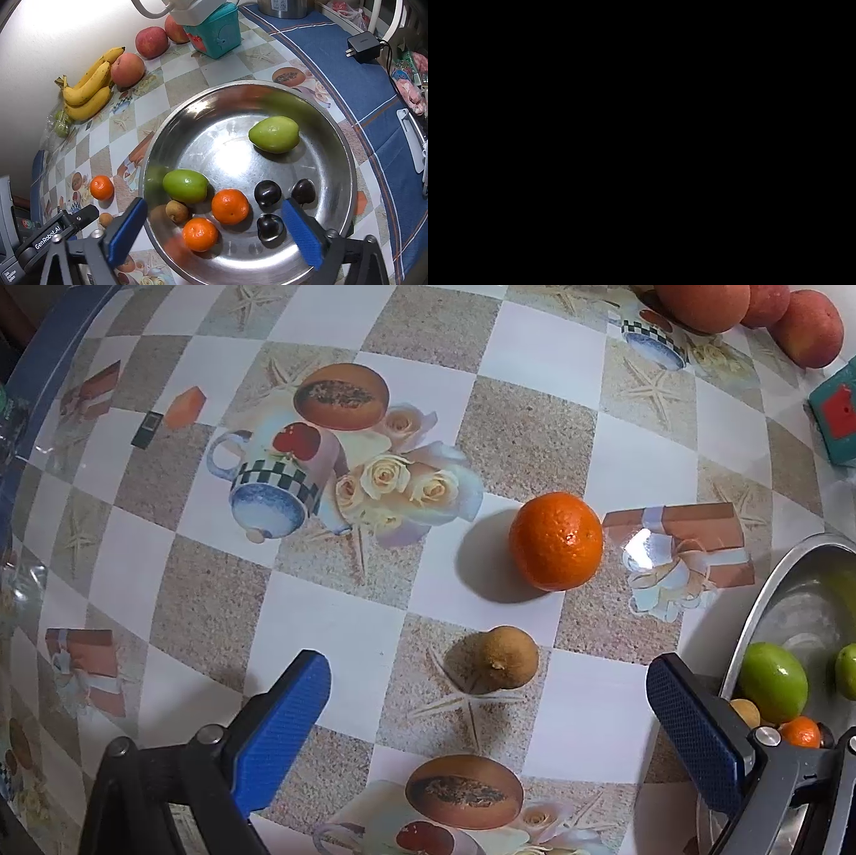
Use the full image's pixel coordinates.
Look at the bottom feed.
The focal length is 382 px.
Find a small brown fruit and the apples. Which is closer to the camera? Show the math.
Small brown fruit: pixel (493, 658), depth ≈ 14.1 cm
Apples: pixel (703, 288), depth ≈ 18.2 cm
Comparison: 14.1 < 18.2
Answer: small brown fruit
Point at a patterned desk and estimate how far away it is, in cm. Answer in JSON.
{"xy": [429, 322], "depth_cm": 19.1}
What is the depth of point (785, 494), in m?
0.202
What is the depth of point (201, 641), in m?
0.144
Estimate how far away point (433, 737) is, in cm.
15.0
